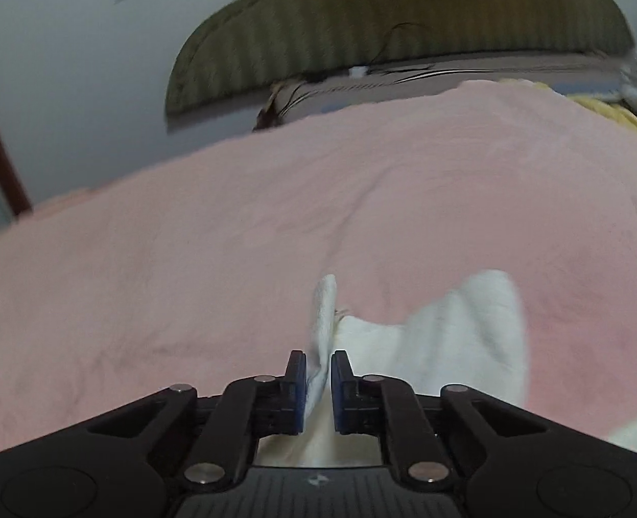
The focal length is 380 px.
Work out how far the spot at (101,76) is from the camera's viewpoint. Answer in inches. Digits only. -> 45.5
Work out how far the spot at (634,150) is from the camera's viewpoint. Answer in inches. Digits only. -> 14.7
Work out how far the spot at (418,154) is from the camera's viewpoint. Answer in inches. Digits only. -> 17.8
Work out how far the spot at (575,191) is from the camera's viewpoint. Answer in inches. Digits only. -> 12.8
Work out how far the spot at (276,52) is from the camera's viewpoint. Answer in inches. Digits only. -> 47.1
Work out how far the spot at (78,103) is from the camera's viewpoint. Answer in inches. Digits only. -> 46.7
